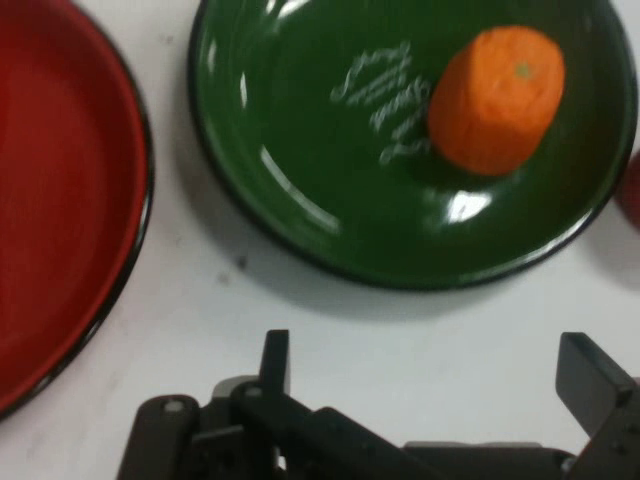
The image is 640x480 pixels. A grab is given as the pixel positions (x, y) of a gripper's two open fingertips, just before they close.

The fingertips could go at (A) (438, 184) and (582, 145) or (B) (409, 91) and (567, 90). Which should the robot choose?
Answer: B

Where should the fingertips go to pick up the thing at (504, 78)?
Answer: [[421, 68], [556, 155]]

